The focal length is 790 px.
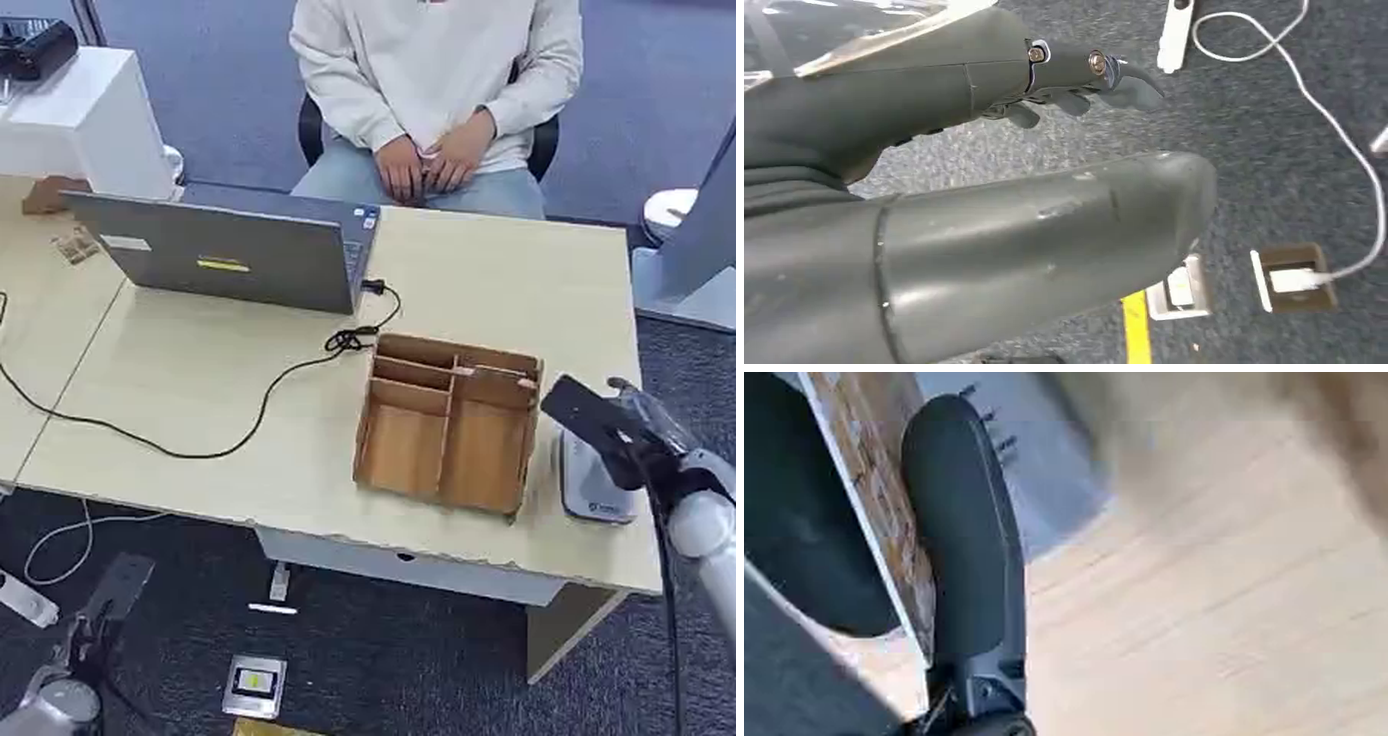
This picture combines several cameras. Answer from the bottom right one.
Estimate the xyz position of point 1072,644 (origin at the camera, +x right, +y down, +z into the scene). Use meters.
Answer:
(0.001, 0.030, 0.261)

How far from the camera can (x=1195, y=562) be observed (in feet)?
0.809

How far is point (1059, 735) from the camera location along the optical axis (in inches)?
11.21

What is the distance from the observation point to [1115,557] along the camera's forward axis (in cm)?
24.3

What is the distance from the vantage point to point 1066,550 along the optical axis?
240 mm

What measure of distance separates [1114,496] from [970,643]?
11.3 centimetres

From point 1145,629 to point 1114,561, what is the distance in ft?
0.098

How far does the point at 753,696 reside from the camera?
1437 millimetres

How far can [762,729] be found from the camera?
1.481 metres

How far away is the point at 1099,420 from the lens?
0.217 metres

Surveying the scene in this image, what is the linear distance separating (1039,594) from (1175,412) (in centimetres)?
7.0

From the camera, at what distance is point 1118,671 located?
269mm

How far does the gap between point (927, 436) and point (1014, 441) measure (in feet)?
0.231

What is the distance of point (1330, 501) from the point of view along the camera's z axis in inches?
9.39

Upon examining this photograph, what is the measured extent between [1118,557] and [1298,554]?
0.054 metres

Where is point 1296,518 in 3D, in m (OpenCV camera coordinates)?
(0.066, -0.010, 0.240)

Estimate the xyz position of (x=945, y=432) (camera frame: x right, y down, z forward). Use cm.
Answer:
(-2.0, -1.9, 12.5)
